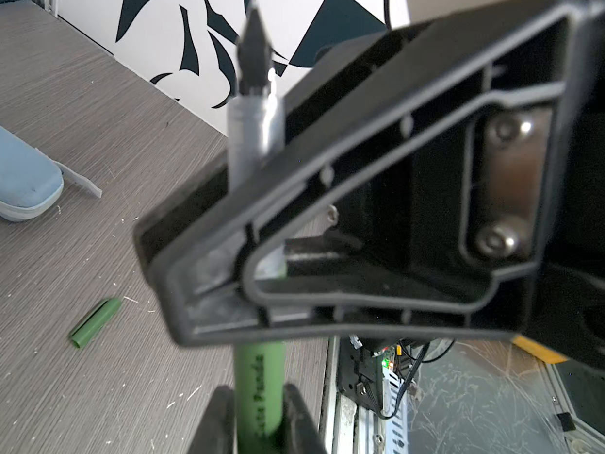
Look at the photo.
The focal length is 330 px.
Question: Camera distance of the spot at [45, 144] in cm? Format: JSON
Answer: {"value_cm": 38.4}

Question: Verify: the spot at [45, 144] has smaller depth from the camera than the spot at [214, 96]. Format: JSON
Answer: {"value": true}

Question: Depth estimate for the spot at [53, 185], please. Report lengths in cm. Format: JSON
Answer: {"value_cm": 32.6}

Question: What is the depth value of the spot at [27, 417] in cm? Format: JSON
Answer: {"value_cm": 24.3}

